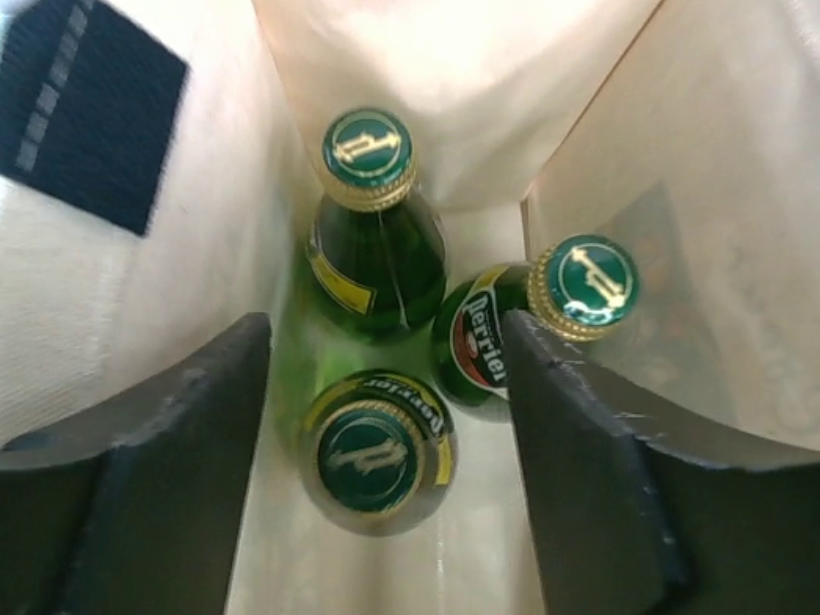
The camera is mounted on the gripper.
[request] What depth would a depth sensor at the camera report for the beverage seen at (378, 441)? Answer in a sentence.
[reply] I'd say 14.6 centimetres.
[request] how far till the fingertips are even with the green bottle seen at (580, 289)
Tell me briefly.
[reply] Looks like 1.2 centimetres.
[request] Is the canvas bag seen at (130, 303) to your left, gripper-wise? Write 1 for yes and 0 for no.
[reply] 1
[request] The green bottle seen at (580, 289) is to the right of the end effector, true? Write 1 for yes and 0 for no.
[reply] 1
